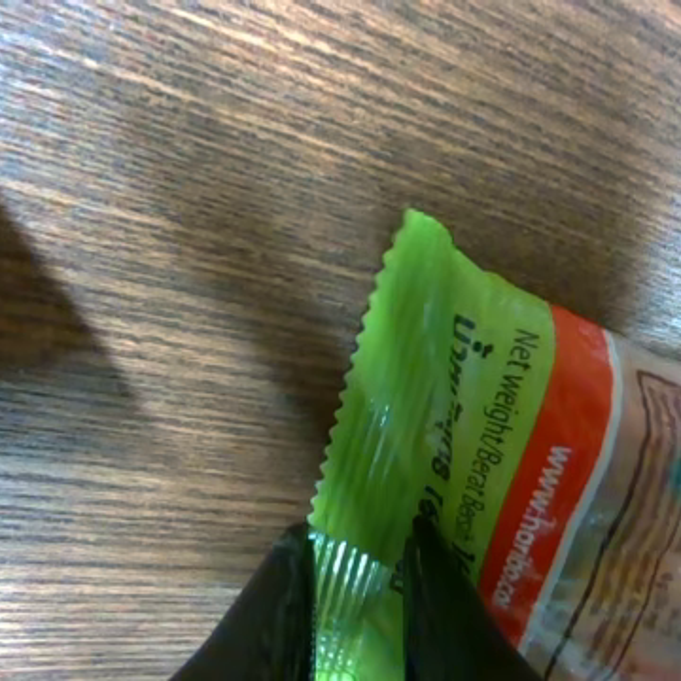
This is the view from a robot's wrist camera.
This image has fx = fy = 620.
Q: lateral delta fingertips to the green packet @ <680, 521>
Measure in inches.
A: right 2.0
